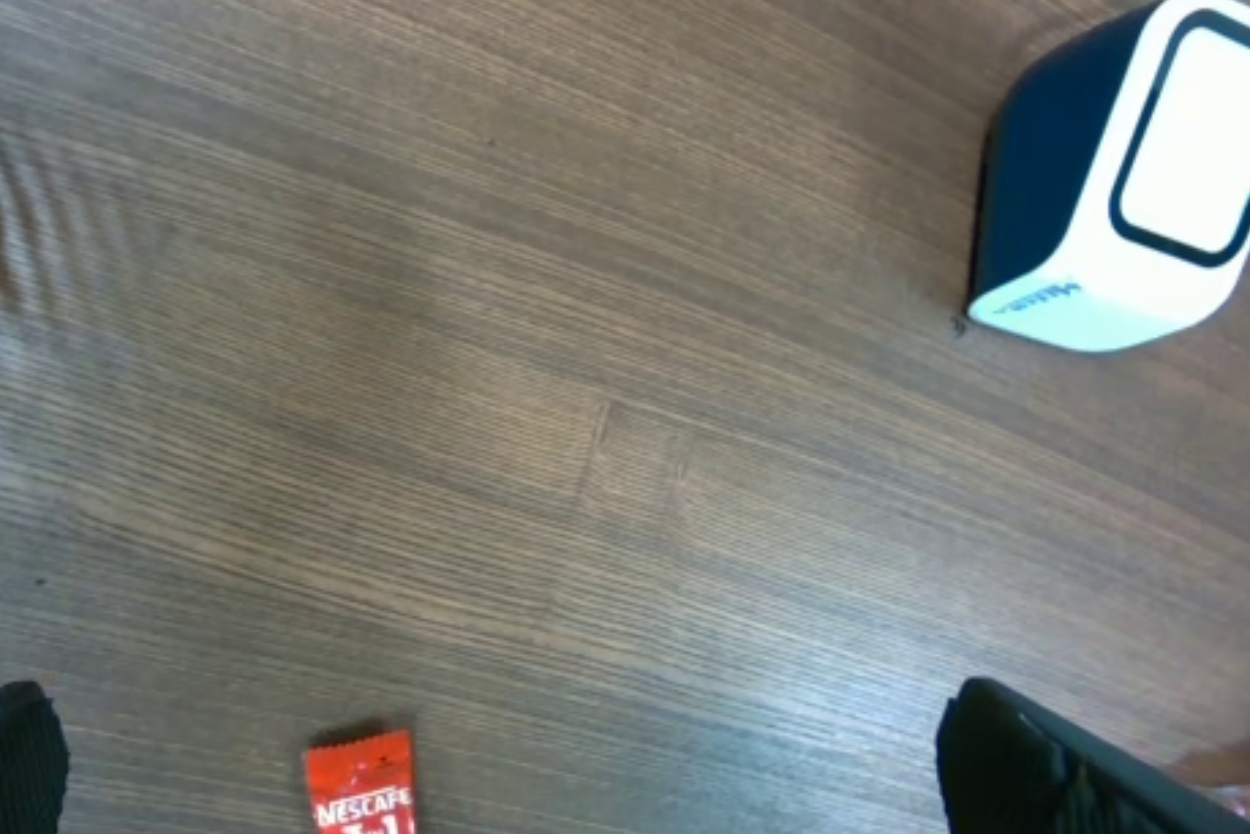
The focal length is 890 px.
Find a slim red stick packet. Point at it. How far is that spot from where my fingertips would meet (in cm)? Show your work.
Where the fingertips would meet: pixel (499, 730), depth ≈ 9.5 cm
Slim red stick packet: pixel (360, 772), depth ≈ 28.5 cm
Forward = object depth - fingertip depth = 28.5 - 9.5 = 19.0 cm
Right of the fingertips ≈ -4.7 cm
Down from the fingertips ≈ 8.1 cm
Distance = √(forward² + right² + down²) = √(19.0² + (-4.7)² + 8.1²) = 21.2 cm
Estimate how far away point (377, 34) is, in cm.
31.9
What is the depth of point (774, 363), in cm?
35.5
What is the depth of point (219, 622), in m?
0.282
